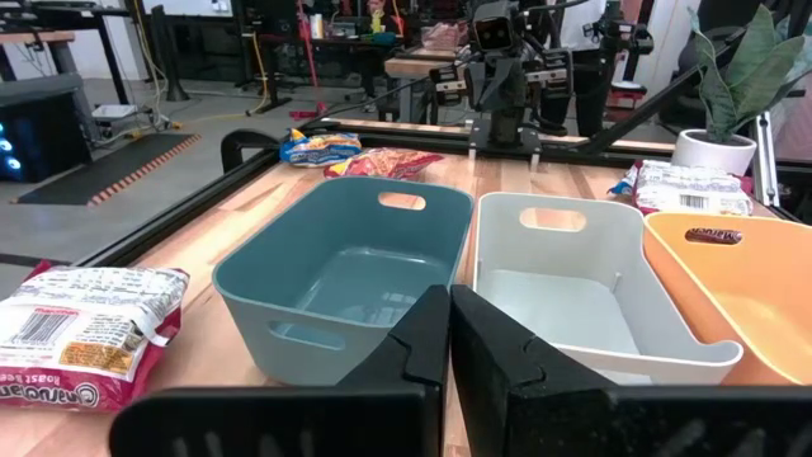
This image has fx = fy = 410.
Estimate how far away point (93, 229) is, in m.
2.162
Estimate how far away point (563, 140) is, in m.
0.739
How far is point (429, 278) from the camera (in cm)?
39.8
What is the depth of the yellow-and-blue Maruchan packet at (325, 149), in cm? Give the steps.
Actual span ~ 12.5 cm
Edges: (282, 146), (360, 152)
Apparent span = sqrt((360 - 282)**2 + (152 - 146)**2) = 78 px
Depth = focal length * actual span / apparent span = 410 * 12.5 / 78 = 65.7 cm
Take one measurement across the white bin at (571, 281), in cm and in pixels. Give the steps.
Actual span ~ 21.9 cm
Edges: (479, 201), (731, 368)
Apparent span = sqrt((731 - 479)**2 + (368 - 201)**2) = 302 px
